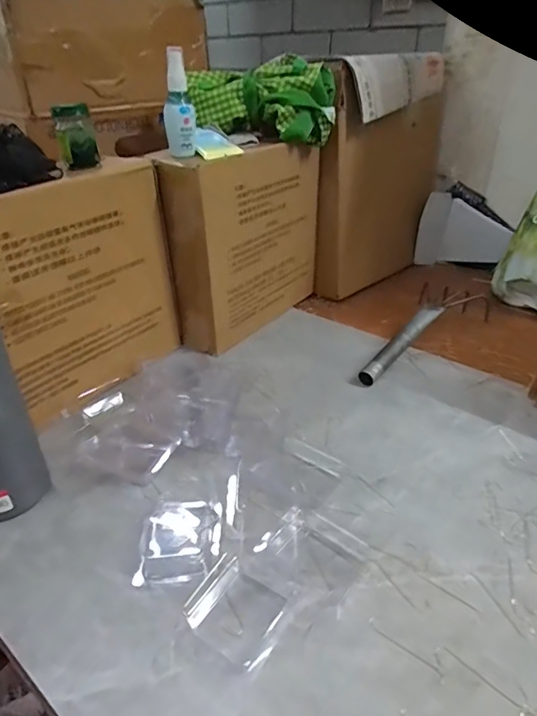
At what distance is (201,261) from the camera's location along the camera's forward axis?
68.1cm

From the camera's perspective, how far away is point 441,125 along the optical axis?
101.6 cm

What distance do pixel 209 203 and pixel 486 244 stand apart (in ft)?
2.159

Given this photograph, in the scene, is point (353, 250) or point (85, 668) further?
point (353, 250)

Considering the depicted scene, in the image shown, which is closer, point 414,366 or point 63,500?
point 63,500

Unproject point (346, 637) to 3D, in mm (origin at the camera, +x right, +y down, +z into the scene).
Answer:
(60, 216, 382)

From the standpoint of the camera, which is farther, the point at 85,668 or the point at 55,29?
the point at 55,29

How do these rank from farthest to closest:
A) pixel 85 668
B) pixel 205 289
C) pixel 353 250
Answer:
1. pixel 353 250
2. pixel 205 289
3. pixel 85 668

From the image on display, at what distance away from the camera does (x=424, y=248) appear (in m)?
1.053

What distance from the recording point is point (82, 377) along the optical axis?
638mm

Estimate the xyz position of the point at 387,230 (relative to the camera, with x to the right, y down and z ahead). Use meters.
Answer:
(0.234, -0.250, 0.967)

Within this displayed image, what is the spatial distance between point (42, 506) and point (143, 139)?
631mm

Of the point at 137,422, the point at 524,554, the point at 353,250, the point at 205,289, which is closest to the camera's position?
the point at 524,554

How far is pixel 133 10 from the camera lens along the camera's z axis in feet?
2.452

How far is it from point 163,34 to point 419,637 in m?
0.887

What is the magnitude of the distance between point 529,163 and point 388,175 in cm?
27.7

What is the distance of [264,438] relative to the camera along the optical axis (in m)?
0.550

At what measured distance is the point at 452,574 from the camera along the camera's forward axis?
1.395 feet

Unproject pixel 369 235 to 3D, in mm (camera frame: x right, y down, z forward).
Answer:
(189, -231, 924)

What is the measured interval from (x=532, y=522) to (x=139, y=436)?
41.2 cm

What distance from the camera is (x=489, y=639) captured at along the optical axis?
377mm

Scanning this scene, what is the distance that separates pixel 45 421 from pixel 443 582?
48.0cm

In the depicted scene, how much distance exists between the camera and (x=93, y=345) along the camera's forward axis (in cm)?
63.6
